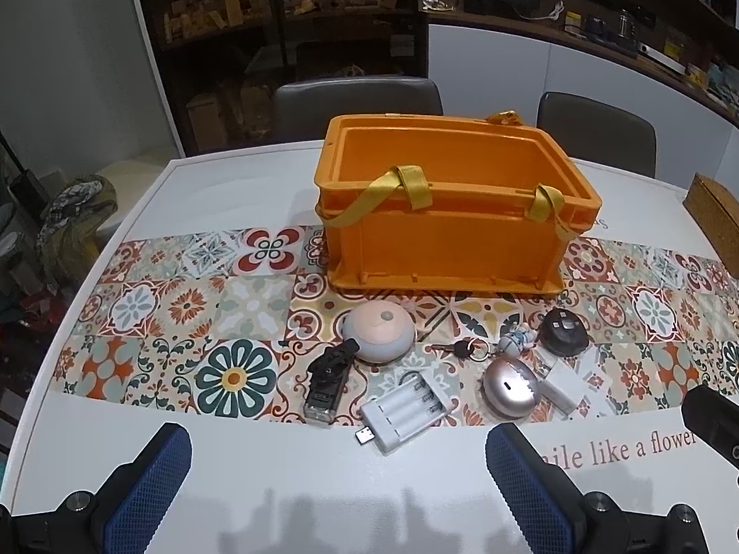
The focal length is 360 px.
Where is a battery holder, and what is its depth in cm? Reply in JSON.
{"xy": [408, 411], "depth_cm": 31.7}
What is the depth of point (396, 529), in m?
0.261
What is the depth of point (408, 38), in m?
1.138
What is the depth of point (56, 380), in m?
0.372
